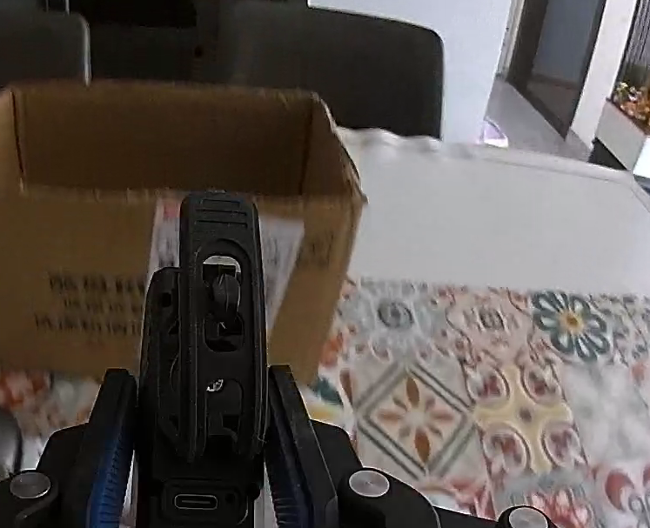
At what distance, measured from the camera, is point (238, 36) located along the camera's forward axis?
2.640ft

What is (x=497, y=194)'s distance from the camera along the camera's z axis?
64.6 cm

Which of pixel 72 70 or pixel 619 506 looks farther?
pixel 72 70

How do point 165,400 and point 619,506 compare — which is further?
point 619,506

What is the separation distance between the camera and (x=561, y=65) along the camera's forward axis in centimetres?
350.6

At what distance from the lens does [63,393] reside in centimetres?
32.5

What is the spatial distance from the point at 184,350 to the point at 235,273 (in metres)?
0.02

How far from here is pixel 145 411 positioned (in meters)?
0.10

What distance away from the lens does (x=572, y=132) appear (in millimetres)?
2860

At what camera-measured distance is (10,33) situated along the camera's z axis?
63.2 cm

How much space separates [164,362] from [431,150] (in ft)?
2.15

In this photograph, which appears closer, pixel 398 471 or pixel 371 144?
pixel 398 471

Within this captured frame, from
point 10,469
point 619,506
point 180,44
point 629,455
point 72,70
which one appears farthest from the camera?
point 180,44

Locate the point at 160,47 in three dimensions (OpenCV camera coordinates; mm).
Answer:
(-930, -1292, 2889)

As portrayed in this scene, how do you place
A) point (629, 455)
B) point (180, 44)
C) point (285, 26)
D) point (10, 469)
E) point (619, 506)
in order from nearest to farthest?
1. point (10, 469)
2. point (619, 506)
3. point (629, 455)
4. point (285, 26)
5. point (180, 44)

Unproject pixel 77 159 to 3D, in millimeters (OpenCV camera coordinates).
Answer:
(-192, -83, 384)

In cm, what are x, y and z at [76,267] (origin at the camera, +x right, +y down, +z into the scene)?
(-13.6, 0.3, 27.2)

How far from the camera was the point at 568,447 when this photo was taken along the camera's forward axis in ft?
1.21

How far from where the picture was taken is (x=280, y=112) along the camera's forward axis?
38.8cm

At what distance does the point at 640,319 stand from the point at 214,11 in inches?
60.18

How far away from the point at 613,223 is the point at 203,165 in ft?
1.82

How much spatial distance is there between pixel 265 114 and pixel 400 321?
0.20 m

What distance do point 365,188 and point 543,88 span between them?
3.55 m
